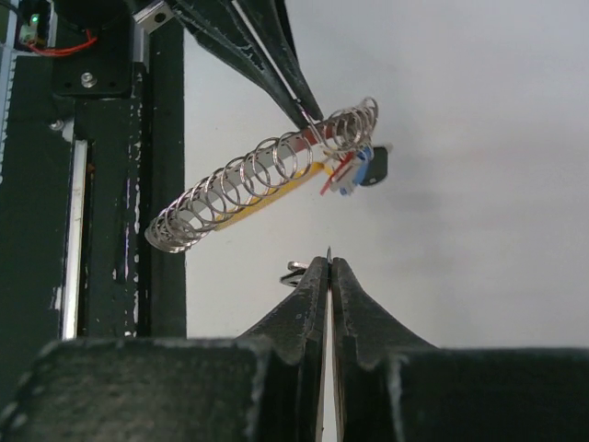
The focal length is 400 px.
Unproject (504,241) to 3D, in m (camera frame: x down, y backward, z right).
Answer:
(0.022, -0.394, 0.221)

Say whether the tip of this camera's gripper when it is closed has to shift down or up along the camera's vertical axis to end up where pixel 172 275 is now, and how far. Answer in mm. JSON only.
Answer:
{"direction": "down", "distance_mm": 33}

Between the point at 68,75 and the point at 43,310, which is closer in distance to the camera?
the point at 43,310

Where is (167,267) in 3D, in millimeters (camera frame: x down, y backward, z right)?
(43, -376, -116)

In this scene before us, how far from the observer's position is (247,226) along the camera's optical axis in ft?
1.26

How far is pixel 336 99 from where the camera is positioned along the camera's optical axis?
1.405 ft

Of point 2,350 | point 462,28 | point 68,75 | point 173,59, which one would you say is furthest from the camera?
point 462,28

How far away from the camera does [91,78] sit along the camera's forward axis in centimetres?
40.2

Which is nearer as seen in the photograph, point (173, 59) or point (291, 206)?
point (291, 206)

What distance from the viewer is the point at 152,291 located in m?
0.37

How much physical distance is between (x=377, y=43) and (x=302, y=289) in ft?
1.38

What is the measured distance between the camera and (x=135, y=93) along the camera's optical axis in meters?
0.41

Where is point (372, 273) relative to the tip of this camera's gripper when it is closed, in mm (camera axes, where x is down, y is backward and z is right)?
(33, -230, 63)

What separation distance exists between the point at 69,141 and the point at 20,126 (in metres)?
0.04

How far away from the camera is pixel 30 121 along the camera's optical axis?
39.6 cm

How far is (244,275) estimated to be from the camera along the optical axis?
1.219 feet

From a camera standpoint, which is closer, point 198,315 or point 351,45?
point 198,315

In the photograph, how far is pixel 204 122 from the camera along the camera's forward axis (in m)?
0.41

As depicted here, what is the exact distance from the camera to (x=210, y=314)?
1.185 ft

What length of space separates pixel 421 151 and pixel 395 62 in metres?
0.11

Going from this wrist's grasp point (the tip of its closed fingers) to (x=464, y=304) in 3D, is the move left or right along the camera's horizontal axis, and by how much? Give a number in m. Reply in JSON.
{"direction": "right", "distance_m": 0.154}

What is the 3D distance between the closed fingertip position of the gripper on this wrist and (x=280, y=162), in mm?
58

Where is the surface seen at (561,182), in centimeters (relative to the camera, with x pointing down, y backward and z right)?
(-4.3, -41.7, 30.2)

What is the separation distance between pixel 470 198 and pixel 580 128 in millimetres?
178

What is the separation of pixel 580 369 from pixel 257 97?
1.385ft

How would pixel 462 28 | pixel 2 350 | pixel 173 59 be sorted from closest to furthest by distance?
1. pixel 2 350
2. pixel 173 59
3. pixel 462 28

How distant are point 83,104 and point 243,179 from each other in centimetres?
30.5
